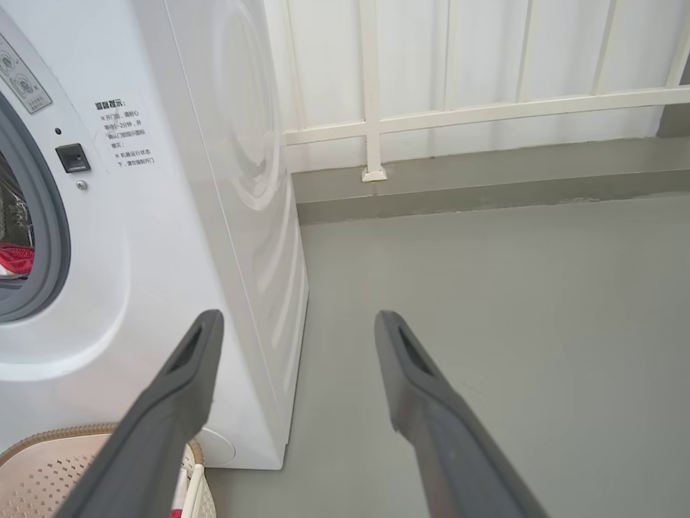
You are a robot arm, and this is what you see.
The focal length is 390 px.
Give the depth of point (366, 419) relative to the camera. -> 61.4 cm
How far away does point (521, 111) sit from the point where this was shot? -> 121.3 cm
Does point (157, 501) sit beyond the 3.1 cm mark from the camera? Yes or no? -> yes
Depth of point (605, 189) from the viewer? -> 116.0 cm
